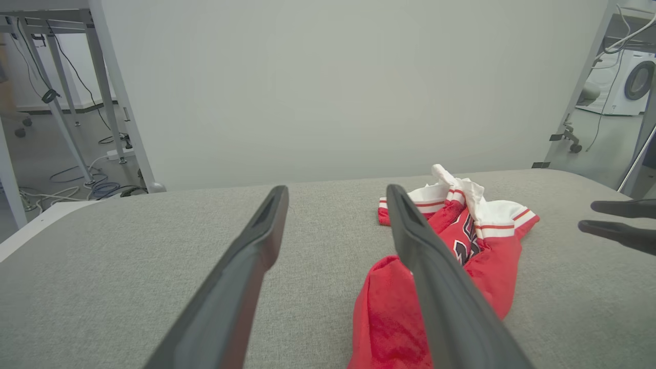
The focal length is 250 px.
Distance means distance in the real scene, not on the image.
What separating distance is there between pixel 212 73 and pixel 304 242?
19.11 inches

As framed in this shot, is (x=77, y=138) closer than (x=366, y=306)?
No

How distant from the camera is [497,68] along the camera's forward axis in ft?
2.056

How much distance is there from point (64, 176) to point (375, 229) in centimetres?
168.9

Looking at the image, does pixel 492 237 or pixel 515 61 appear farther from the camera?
pixel 515 61

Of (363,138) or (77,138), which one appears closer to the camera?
(363,138)

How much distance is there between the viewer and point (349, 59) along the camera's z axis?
594 millimetres

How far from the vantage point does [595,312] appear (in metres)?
0.237

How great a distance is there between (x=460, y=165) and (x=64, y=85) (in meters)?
2.923

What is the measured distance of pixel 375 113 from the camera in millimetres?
661

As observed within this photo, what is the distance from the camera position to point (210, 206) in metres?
0.399

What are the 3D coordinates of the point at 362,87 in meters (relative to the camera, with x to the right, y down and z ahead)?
(0.090, -0.223, 0.627)

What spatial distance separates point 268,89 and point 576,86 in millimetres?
847

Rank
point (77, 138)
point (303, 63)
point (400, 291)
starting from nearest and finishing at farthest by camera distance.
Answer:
point (400, 291) → point (303, 63) → point (77, 138)

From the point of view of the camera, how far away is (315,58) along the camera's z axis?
0.587 metres

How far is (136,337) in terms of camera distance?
8.40 inches

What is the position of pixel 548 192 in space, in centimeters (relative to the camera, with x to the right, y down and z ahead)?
(42.0, 3.2, 45.9)

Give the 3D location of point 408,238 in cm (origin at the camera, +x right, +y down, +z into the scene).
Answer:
(2.6, 2.0, 8.1)

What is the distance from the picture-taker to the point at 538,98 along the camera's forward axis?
67.4 cm

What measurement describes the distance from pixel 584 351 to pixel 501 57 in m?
0.649

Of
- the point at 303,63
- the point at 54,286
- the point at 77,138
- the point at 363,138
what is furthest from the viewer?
the point at 77,138

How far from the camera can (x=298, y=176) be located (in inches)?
28.93

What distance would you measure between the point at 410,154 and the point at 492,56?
0.315 metres
